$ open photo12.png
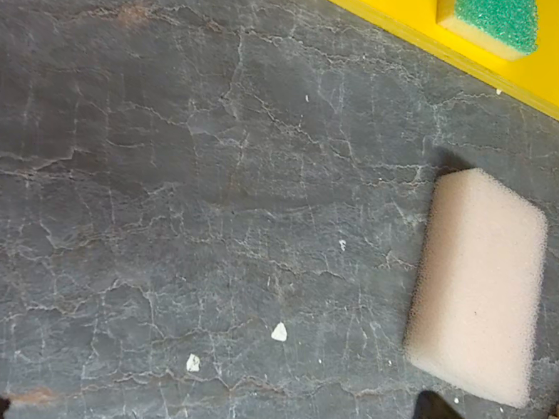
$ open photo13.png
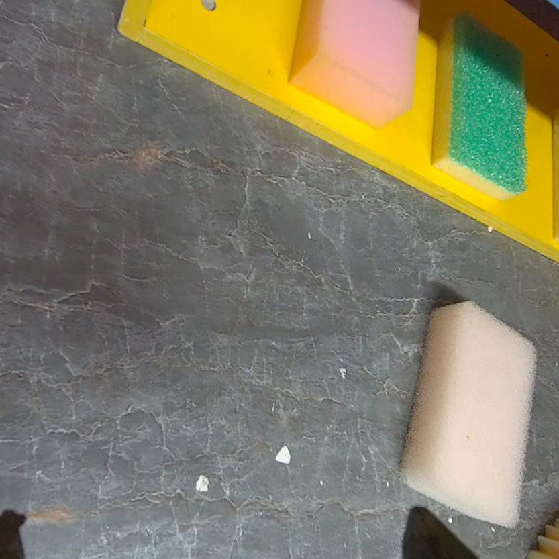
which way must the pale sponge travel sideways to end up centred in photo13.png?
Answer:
left
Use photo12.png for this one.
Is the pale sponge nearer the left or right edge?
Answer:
right
